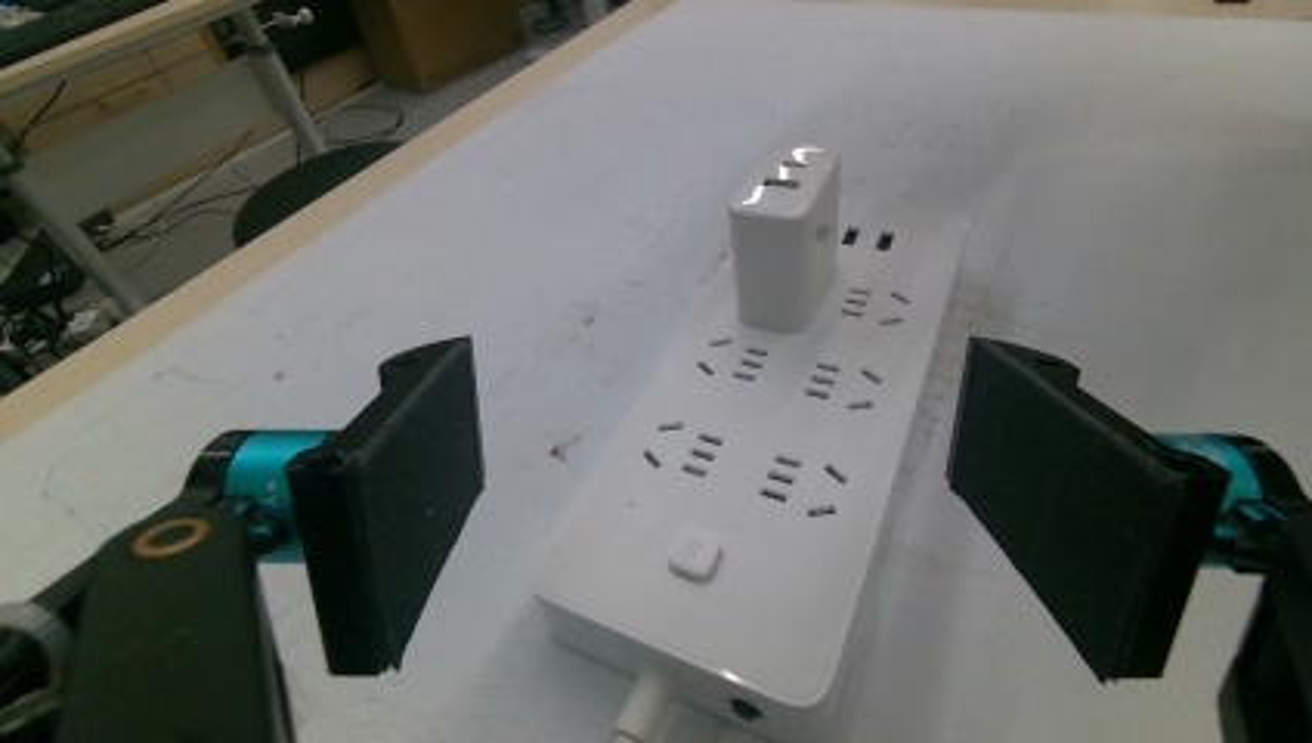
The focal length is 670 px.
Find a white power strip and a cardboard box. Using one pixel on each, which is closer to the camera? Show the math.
White power strip: pixel (707, 564), depth ≈ 18.0 cm
Cardboard box: pixel (434, 38), depth ≈ 233.1 cm
Depths: 18.0 < 233.1
Answer: white power strip
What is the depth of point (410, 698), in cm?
19.8
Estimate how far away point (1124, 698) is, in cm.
17.2
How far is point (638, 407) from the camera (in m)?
0.227
